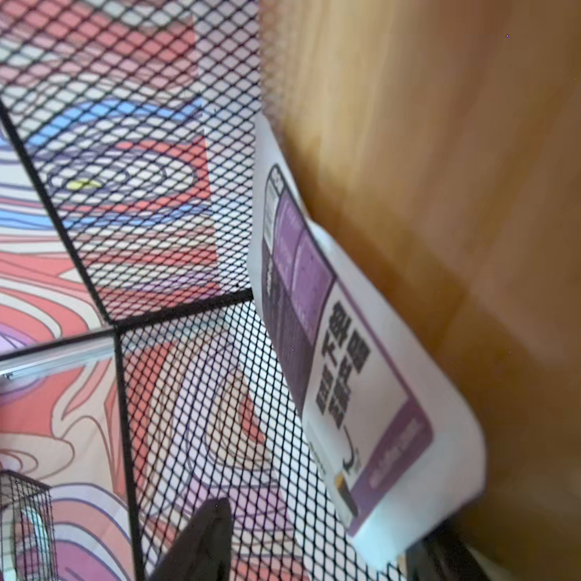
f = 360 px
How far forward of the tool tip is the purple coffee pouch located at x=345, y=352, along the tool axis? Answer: approx. 22mm
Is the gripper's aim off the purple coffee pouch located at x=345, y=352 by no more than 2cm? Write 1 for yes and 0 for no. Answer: 0
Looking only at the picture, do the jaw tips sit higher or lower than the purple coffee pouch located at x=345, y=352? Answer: lower
